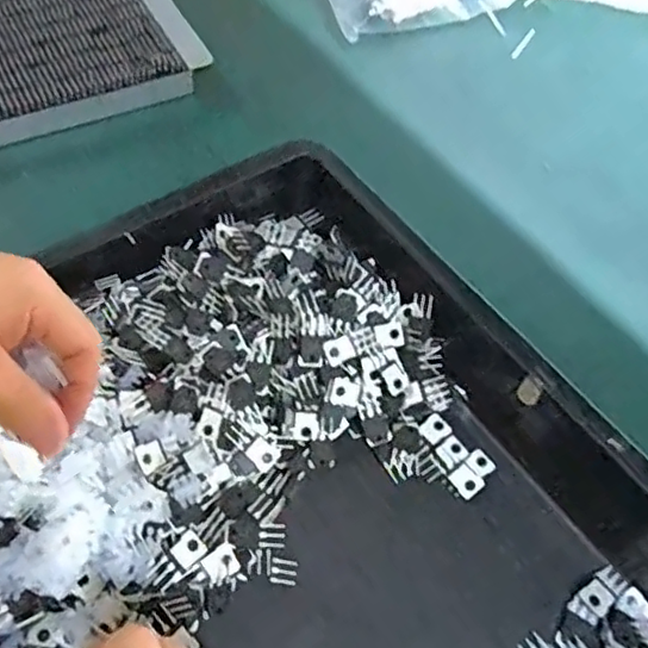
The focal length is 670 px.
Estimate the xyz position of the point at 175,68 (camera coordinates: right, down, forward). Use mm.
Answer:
(-132, -223, 578)

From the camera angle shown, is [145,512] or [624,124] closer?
[145,512]

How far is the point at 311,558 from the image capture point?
39.1 centimetres

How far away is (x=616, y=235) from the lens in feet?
2.256

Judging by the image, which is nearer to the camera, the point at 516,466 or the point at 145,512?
the point at 145,512

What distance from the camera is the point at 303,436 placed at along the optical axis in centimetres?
41.9

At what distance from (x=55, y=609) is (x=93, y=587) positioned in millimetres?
22

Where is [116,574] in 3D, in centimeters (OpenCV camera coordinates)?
(-10.8, 13.0, 33.6)

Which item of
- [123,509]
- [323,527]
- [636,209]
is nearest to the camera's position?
[123,509]

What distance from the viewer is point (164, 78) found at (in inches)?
22.70

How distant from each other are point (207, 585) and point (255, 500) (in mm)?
55

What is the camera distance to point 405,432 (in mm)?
435

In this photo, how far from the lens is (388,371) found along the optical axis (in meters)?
0.432

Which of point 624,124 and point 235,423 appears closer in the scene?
point 235,423

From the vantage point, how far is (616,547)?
1.382 feet

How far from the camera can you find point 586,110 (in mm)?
718

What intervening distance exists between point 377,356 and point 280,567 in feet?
0.467

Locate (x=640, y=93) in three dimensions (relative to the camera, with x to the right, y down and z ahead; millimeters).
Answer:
(315, -234, 726)

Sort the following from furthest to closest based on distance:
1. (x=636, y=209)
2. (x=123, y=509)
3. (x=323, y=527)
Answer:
(x=636, y=209) > (x=323, y=527) > (x=123, y=509)

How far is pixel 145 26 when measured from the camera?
0.599 metres

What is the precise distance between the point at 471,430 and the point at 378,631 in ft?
0.456

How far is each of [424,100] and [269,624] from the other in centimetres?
54.3

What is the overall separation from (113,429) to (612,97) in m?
0.613
